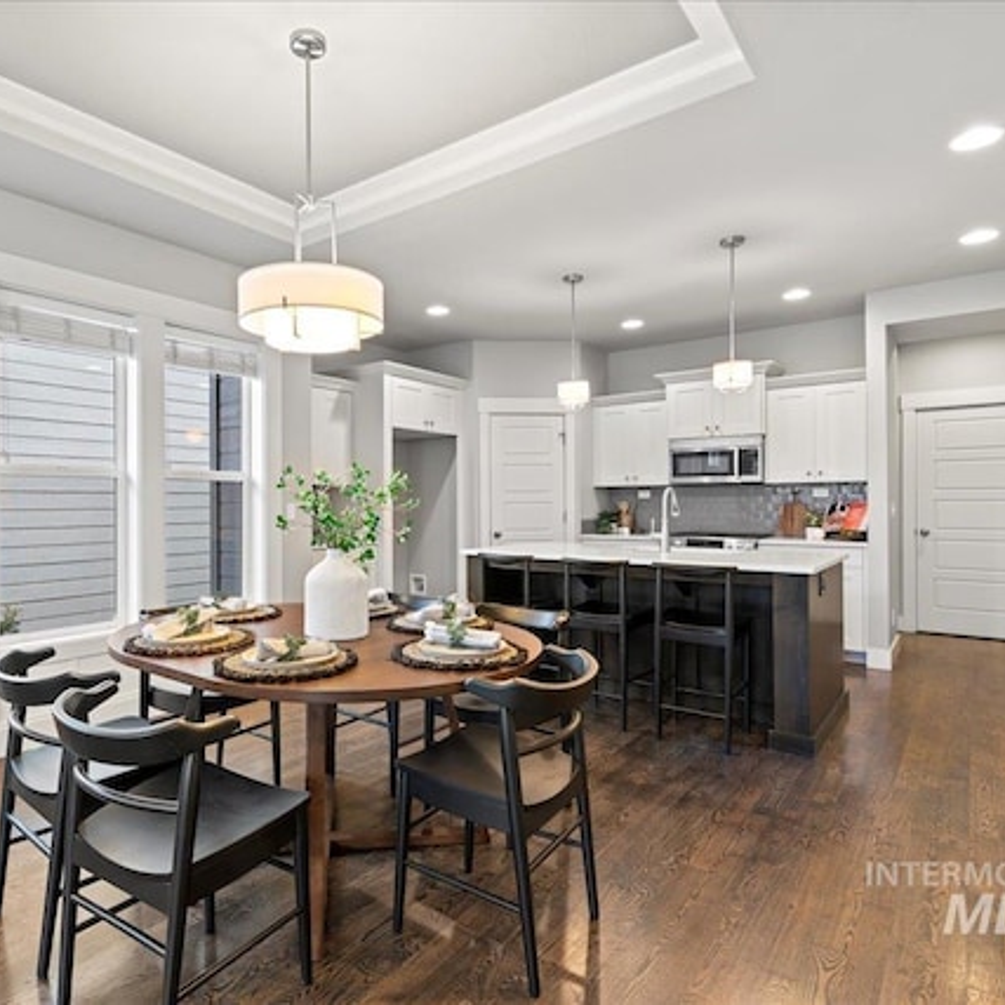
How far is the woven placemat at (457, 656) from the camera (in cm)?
210.4
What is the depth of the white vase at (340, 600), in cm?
245.9
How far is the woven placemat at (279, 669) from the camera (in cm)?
197.8
